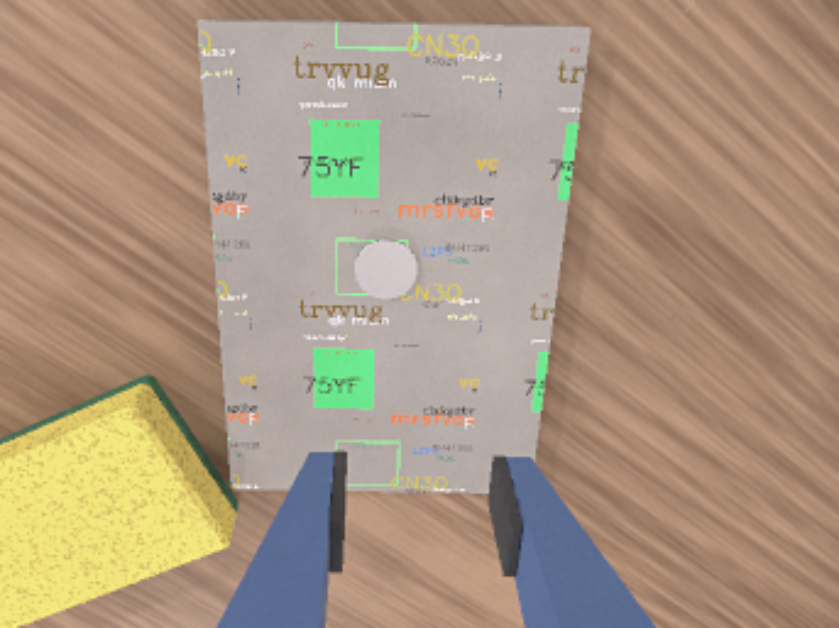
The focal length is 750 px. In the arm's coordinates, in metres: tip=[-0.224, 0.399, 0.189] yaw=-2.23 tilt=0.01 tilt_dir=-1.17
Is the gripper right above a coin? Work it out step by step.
Coin: pixel (385, 270)
Going straight down, the gripper lands at: (394, 234)
Error right in the image ≈ -0.002 m
Error up in the image ≈ -0.012 m
Image right, in the arm's axes = (cos(yaw), sin(yaw)) = (cos(-2.23), sin(-2.23)) = (-0.612, -0.790)
Image up, in the arm's axes = (-sin(yaw), cos(yaw)) = (0.790, -0.612)
Move = error right × image right + error up × image up = -0.002 × (-0.612, -0.790) + (-0.012) × (0.790, -0.612) = (-0.008, 0.009) m
Target = tip + move = (-0.224, 0.399) + (-0.008, 0.009) = (-0.232, 0.408) m
Distance to move = √((-0.008)² + 0.009²) = 0.012 m
Lined up (within 0.02 m)? 0.012 < 0.02, so yes
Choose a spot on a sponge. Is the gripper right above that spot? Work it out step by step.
Sponge: pixel (74, 507)
Going straight down, the gripper lands at: (394, 234)
Error right in the image ≈ -0.114 m
Error up in the image ≈ -0.104 m
Image right, in the arm's axes = (cos(yaw), sin(yaw)) = (cos(-2.23), sin(-2.23)) = (-0.612, -0.790)
Image up, in the arm's axes = (-sin(yaw), cos(yaw)) = (0.790, -0.612)
Move = error right × image right + error up × image up = -0.114 × (-0.612, -0.790) + (-0.104) × (0.790, -0.612) = (-0.012, 0.154) m
Target = tip + move = (-0.224, 0.399) + (-0.012, 0.154) = (-0.236, 0.553) m
Distance to move = √((-0.012)² + 0.154²) = 0.154 m
Lined up (within 0.02 m)? 0.154 ≥ 0.02, so no
